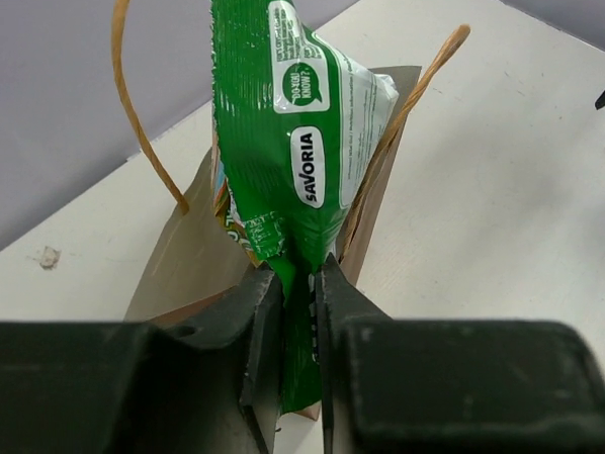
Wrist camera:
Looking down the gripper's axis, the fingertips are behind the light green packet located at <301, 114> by 0.5 cm.
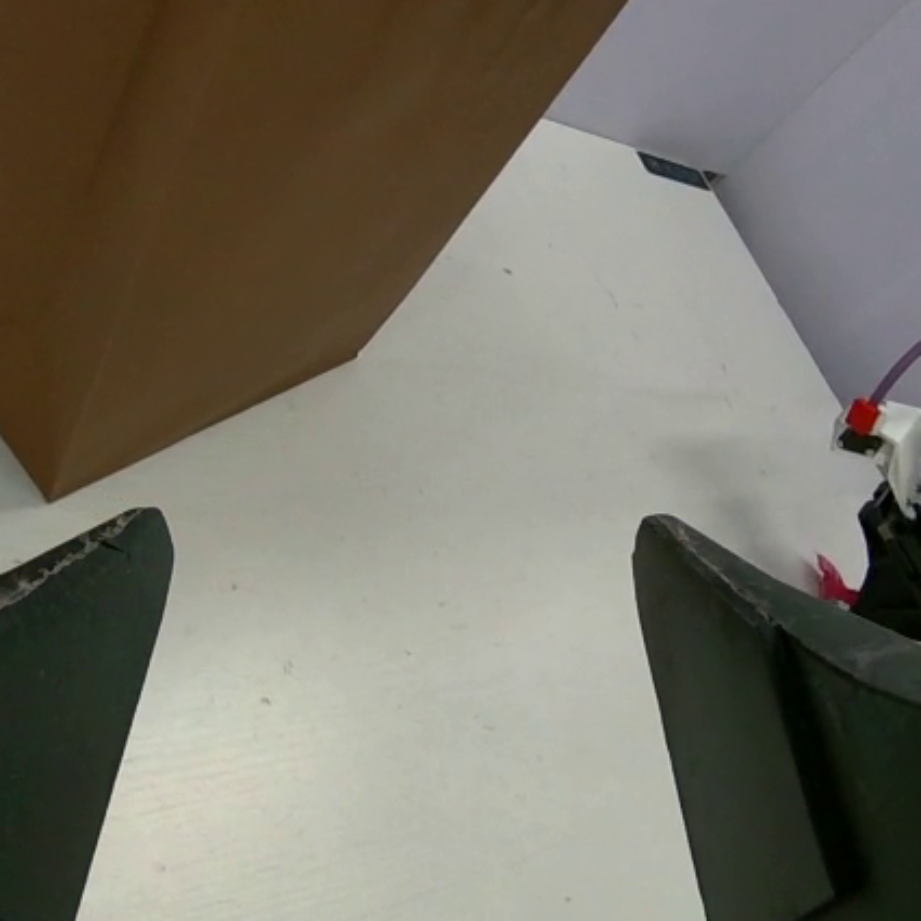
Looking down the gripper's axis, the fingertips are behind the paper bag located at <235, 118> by 15.0 cm.
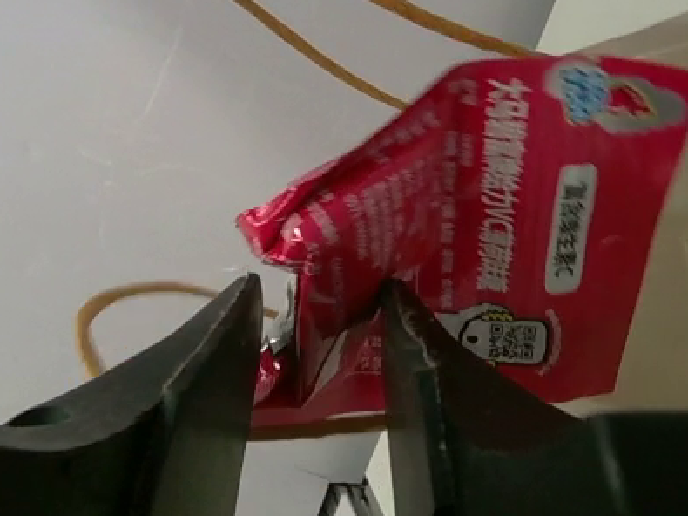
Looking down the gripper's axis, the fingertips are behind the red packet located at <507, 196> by 0.9 cm.
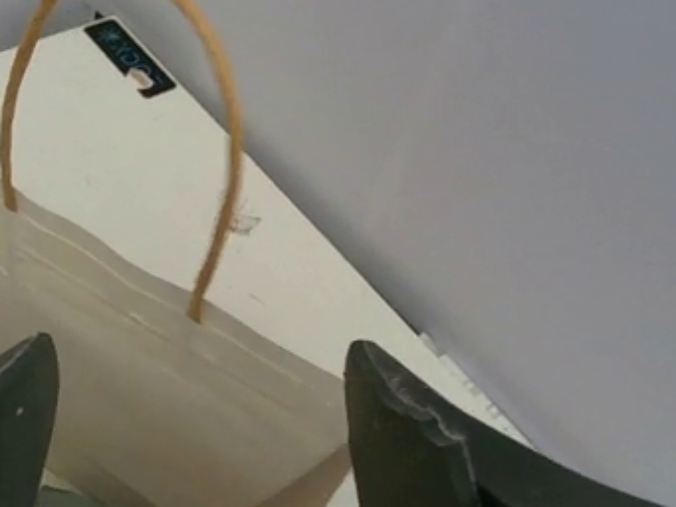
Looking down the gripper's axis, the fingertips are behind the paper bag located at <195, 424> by 5.7 cm.
